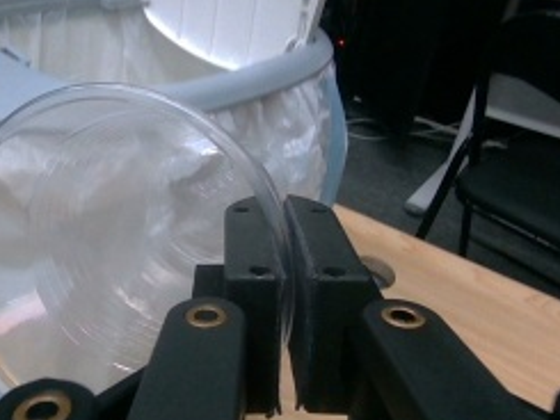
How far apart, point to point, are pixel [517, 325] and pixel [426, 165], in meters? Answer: 1.587 meters
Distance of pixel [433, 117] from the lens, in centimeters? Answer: 221.4 centimeters
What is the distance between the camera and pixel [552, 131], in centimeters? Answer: 178.5 centimeters
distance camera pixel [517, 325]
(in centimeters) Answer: 47.1 centimeters
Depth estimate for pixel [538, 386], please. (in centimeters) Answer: 41.6 centimeters
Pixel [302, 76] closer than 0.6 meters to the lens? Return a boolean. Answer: true
